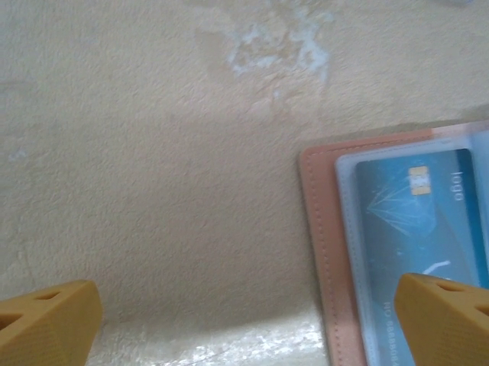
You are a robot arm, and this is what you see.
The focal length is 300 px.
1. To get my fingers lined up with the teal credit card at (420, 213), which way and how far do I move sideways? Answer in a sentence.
That's 7.0 centimetres to the right.
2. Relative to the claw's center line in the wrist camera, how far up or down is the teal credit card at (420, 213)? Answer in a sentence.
Offset is 0.9 centimetres up.
